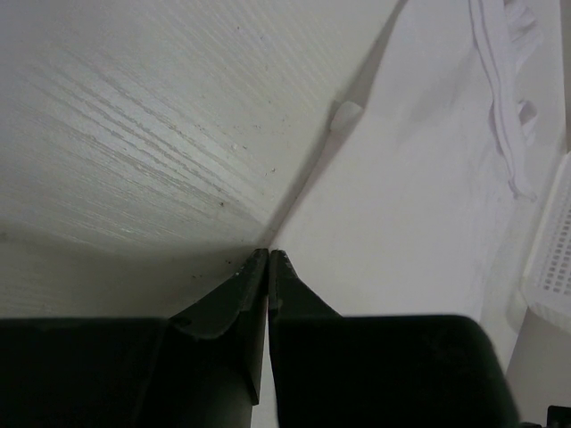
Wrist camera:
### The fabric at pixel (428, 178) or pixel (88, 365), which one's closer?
The closer one is pixel (88, 365).

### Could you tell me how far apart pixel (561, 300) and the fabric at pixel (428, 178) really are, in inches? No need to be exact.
~18 inches

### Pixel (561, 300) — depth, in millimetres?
Close to 532 millimetres.

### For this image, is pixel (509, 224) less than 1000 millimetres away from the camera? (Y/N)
Y

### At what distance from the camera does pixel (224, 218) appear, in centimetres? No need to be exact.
About 14 centimetres from the camera.

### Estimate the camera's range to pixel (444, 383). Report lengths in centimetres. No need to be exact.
Approximately 3 centimetres.

